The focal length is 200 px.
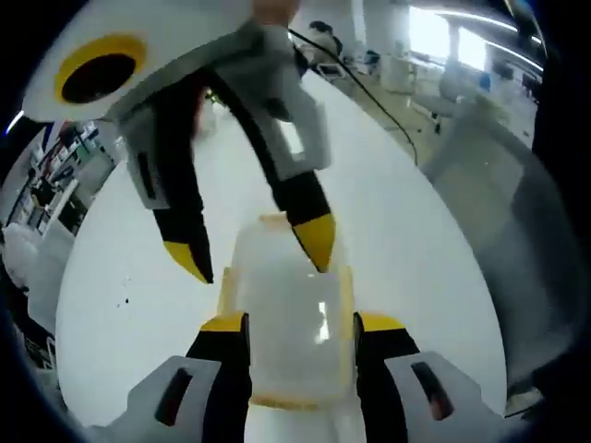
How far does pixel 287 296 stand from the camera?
224 millimetres

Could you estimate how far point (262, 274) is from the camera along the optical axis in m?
0.246

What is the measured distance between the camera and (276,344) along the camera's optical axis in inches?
7.41

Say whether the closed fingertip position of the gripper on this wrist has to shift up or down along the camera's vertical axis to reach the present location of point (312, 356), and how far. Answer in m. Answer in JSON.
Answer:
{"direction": "down", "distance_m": 0.095}

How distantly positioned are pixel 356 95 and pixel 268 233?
3331 mm

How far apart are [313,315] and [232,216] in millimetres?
204

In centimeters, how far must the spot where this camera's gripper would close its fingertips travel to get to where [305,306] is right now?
10.2

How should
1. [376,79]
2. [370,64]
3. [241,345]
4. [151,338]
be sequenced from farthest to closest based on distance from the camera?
[376,79]
[370,64]
[151,338]
[241,345]

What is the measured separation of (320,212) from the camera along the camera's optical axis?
10.0 cm

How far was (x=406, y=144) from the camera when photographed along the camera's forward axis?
1.734 m

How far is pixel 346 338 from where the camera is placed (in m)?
0.184

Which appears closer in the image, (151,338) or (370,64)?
(151,338)

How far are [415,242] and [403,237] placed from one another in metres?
0.020

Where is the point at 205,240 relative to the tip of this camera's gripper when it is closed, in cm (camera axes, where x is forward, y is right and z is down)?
(-1.2, -5.8, -3.9)

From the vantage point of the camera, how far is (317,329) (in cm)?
19.6

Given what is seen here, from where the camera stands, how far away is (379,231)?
264 mm

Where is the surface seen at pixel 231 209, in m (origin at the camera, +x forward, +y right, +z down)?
(0.325, -0.121, -0.022)

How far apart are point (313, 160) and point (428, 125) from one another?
282.6 cm

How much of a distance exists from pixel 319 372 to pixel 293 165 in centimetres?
20.3

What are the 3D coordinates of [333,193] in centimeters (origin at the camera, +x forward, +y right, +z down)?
(31.7, 5.4, -4.7)

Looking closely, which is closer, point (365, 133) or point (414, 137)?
point (365, 133)

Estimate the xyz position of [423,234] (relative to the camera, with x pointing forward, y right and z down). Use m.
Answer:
(0.248, 0.180, 0.019)

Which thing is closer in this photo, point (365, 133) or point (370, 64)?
point (365, 133)

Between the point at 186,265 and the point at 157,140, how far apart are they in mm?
78

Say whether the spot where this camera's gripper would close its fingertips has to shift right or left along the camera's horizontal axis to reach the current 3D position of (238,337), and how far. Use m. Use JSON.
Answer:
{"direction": "left", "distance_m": 0.027}

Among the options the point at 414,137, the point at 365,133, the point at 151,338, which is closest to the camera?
the point at 151,338

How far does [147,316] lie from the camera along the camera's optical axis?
0.213 m
